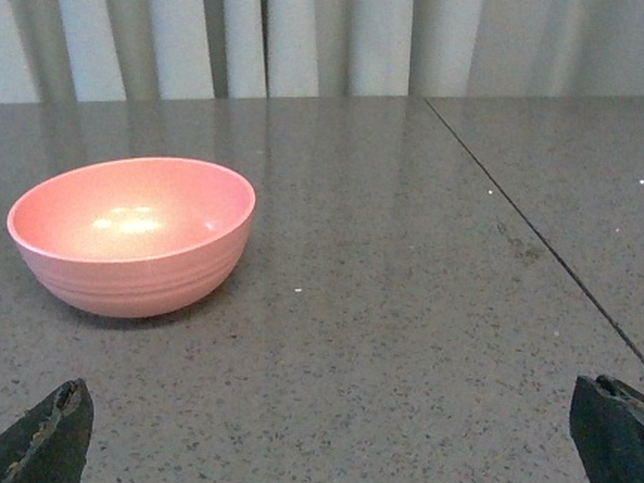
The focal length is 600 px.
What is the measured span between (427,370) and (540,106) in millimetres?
514

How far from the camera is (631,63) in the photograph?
77.4cm

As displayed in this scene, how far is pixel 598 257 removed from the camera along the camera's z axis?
41.0cm

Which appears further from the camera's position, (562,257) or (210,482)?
(562,257)

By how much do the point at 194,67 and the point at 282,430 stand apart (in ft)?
1.788

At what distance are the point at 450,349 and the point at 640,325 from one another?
0.112m

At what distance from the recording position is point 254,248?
0.404 metres

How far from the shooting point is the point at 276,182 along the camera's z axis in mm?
504

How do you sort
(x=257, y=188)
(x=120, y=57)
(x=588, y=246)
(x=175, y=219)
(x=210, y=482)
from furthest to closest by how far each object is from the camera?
(x=120, y=57)
(x=257, y=188)
(x=588, y=246)
(x=175, y=219)
(x=210, y=482)

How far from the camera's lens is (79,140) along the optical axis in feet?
1.914

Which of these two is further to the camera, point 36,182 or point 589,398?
point 36,182

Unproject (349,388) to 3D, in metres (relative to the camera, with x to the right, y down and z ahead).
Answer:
(0.013, 0.071, 0.285)

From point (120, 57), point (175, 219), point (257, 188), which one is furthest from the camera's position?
point (120, 57)

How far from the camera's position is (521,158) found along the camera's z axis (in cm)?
56.7

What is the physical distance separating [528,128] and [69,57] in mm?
525

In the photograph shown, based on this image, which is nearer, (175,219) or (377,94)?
(175,219)

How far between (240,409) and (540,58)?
0.656 meters

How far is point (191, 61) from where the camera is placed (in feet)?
2.287

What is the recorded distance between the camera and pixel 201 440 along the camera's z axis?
0.252 m

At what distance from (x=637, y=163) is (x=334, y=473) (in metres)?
0.459

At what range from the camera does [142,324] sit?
32.4 centimetres

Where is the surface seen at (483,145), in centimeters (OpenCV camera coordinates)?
(15.6, -9.3, 59.8)

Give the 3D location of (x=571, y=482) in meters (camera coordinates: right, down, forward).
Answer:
(0.100, 0.097, 0.244)
